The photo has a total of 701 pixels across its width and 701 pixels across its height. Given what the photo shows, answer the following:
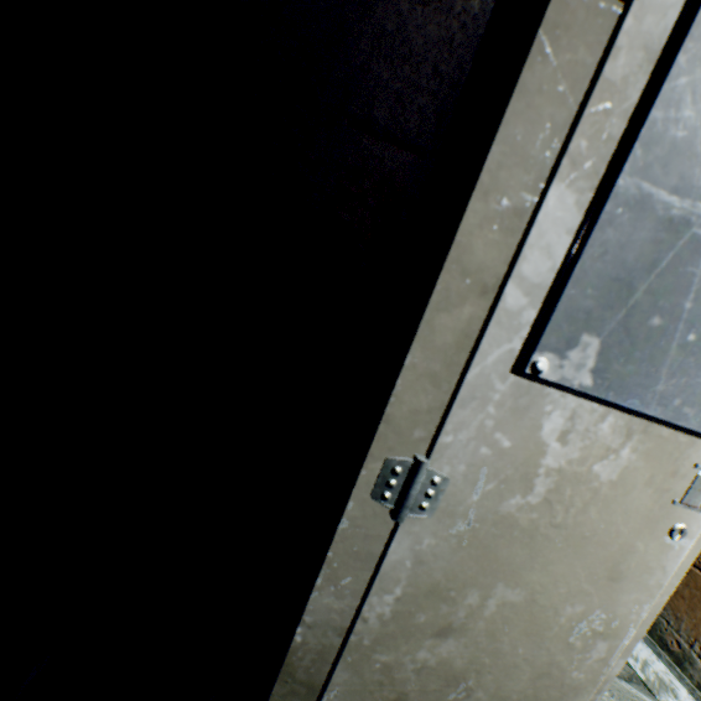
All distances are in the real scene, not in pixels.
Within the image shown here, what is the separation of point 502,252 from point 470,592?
50 centimetres

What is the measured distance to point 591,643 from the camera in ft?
2.12

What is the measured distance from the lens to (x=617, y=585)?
62 centimetres

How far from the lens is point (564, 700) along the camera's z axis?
2.21 ft

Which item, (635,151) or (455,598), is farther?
(455,598)

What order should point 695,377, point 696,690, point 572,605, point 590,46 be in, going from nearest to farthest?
point 590,46
point 695,377
point 572,605
point 696,690

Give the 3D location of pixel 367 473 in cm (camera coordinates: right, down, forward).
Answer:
(2, 17, 54)

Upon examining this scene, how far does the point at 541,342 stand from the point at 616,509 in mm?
307

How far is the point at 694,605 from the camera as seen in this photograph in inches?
72.9

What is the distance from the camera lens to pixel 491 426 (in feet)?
1.74

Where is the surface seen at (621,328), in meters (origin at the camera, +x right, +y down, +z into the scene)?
(0.34, -0.03, 0.50)

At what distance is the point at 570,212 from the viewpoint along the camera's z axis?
1.56 feet

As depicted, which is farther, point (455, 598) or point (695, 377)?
point (455, 598)

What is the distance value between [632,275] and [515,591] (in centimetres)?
48

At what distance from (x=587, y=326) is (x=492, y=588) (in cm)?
41

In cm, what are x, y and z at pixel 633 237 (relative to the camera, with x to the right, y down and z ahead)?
(33, -13, 47)

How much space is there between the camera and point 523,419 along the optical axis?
0.53 metres

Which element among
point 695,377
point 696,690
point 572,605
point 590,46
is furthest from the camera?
point 696,690

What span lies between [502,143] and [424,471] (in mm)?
407

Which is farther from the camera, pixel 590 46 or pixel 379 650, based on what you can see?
pixel 379 650

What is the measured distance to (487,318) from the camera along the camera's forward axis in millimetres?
499

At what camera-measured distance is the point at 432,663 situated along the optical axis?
2.03 feet

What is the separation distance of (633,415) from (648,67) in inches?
15.9
